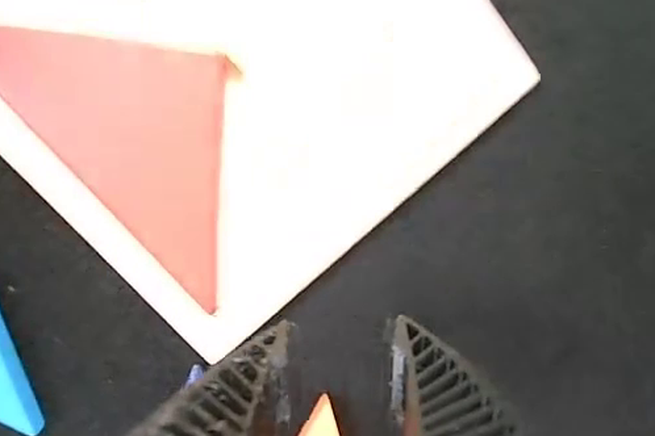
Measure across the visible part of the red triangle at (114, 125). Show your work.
Physical span ≈ 4.4 cm
Opposite edges: (70, 168), (189, 54)
Span in pixels = √((189 - 70)² + (168 - 54)²) = 165 px
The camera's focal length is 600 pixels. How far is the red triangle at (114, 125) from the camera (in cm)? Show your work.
Depth = focal length · physical span / span in pixels = 600 · 4.4 / 165 = 16.0 cm
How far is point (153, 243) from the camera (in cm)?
16.3
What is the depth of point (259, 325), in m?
0.171
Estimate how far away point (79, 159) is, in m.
0.158
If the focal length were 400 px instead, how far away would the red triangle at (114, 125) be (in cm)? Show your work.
Depth = focal length · physical span / span in pixels = 400 · 4.4 / 165 = 10.7 cm
